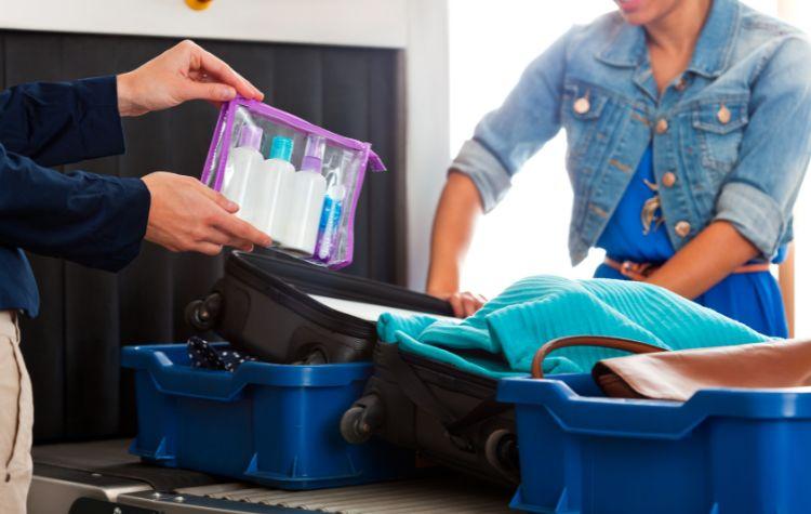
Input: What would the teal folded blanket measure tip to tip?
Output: Approx. 0.49 m
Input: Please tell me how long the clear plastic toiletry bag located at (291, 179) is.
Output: Approx. 0.23 m
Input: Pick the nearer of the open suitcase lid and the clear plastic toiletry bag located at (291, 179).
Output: The clear plastic toiletry bag
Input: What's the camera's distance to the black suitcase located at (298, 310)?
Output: Approx. 2.45 m
